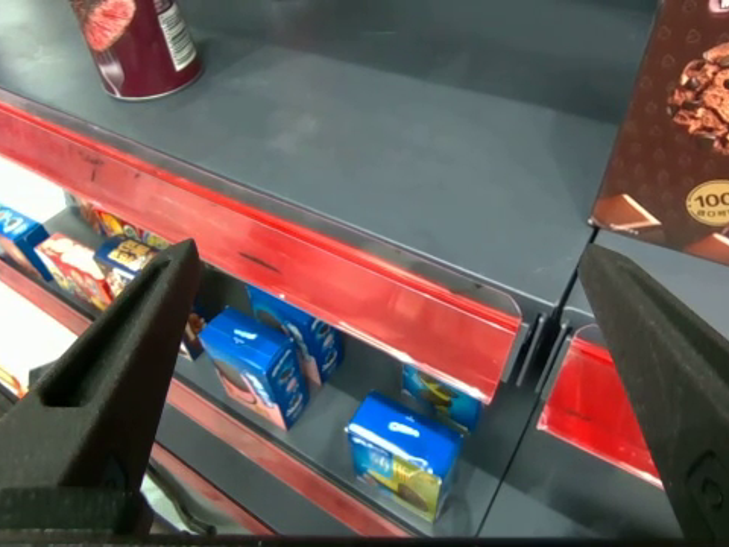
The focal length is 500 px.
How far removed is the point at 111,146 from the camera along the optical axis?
0.30m

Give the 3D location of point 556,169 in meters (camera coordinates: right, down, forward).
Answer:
(0.095, -0.051, 0.246)

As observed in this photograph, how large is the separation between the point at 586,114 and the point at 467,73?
81mm

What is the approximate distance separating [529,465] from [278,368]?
0.958 ft

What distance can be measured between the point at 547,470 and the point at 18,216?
2.710 ft

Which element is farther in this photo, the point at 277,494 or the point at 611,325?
the point at 277,494

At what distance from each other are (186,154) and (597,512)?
20.19 inches

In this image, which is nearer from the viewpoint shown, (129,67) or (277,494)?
(129,67)

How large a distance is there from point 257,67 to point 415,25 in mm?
124

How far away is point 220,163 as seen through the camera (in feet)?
0.89

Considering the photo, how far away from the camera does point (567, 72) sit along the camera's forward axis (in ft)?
1.02

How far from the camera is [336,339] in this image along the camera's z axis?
602 mm

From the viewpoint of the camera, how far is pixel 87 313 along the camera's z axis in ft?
2.38

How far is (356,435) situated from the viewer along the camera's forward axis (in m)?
0.46

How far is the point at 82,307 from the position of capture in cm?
73.2

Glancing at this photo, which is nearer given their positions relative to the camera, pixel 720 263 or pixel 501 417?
pixel 720 263

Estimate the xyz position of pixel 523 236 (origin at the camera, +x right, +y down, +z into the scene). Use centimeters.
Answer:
(6.9, -1.6, 21.6)

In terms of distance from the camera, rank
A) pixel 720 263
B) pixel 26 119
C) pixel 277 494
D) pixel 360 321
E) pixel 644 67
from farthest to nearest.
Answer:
pixel 277 494 > pixel 26 119 > pixel 360 321 > pixel 720 263 > pixel 644 67

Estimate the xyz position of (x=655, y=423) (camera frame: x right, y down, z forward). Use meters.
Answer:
(0.055, 0.028, 0.093)

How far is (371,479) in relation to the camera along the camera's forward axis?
0.52 metres

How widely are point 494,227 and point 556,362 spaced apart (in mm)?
66

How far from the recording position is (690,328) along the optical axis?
9.2cm

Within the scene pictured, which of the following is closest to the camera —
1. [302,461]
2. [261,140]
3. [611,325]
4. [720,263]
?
[611,325]
